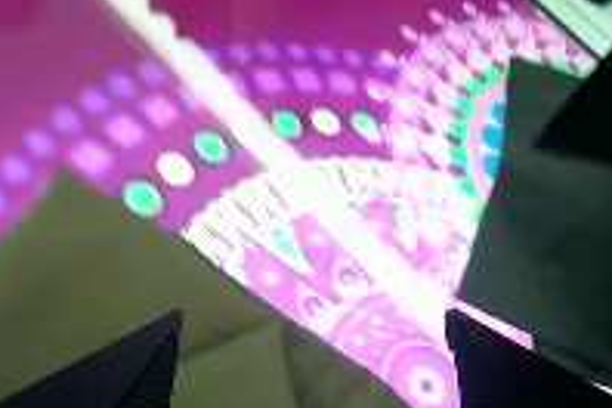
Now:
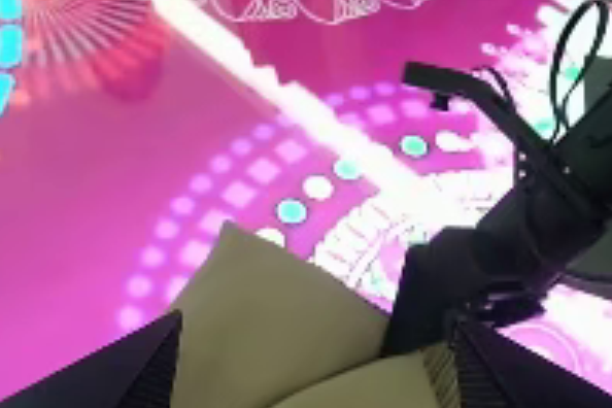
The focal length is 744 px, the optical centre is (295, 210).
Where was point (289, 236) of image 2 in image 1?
[161, 204]
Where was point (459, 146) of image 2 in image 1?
[367, 134]
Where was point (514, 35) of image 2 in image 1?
[437, 23]
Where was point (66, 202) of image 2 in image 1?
out of view
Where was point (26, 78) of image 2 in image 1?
out of view
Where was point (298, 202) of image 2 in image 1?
[178, 166]
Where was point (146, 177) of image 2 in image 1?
out of view
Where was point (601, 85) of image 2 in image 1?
[521, 94]
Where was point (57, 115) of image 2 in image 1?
out of view
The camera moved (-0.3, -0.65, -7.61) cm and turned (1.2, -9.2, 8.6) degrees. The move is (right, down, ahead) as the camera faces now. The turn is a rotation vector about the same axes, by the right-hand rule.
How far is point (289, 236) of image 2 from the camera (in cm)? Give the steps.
Same point in image 1: (161, 204)
Lens distortion: small
Corrected for the turn = (161, 204) rotated by (-1.2, 9.2, -8.6) degrees = (283, 230)
Parallax in x = 283 - 289 = -6 px, too small to triangulate
Estimated depth ~ 54.2 cm
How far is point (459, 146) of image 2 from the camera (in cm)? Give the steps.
Same point in image 1: (367, 134)
Lens distortion: small
Corrected for the turn = (367, 134) rotated by (-1.2, 9.2, -8.6) degrees = (478, 129)
Parallax in x = 478 - 459 = 19 px
Pixels from centre = 478 - 295 = 183 px
Depth = (focal length * move right - pixels from centre * move ahead) / parallax = (744 * (-0.3) - 183 * (-7.61)) / 19 = (-223.2 - (-1392.63)) / 19 = 1169.43 / 19 = 61.5 cm
